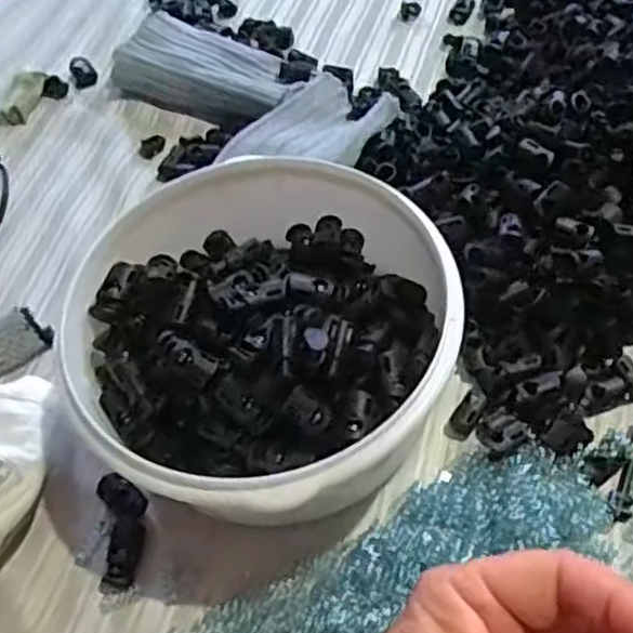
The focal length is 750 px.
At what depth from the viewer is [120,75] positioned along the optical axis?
508 mm

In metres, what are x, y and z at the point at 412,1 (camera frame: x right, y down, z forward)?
(0.070, -0.221, 0.524)

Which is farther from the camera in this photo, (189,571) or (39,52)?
(39,52)

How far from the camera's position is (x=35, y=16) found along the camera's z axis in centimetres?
59.2

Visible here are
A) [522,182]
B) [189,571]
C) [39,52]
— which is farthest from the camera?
[39,52]

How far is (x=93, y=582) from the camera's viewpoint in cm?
33.8

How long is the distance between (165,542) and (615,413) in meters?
0.214

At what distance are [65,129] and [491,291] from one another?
1.005ft

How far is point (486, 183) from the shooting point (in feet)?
1.255

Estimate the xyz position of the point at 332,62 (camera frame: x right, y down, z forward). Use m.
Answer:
(0.013, -0.169, 0.504)

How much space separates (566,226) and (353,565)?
189 mm

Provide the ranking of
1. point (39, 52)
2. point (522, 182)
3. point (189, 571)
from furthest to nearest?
point (39, 52), point (522, 182), point (189, 571)

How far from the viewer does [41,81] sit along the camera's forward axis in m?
0.522

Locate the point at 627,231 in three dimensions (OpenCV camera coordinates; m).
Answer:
(0.156, -0.043, 0.360)

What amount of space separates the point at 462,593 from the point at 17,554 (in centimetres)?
21.3

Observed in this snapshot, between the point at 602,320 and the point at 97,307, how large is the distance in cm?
23.5

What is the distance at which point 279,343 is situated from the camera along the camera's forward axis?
300mm

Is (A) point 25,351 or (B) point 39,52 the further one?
(B) point 39,52

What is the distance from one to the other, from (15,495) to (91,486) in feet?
0.117

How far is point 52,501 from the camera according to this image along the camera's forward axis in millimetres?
360

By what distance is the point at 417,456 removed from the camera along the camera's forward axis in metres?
0.345

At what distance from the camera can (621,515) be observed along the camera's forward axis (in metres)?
0.315

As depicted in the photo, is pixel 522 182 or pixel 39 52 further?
pixel 39 52
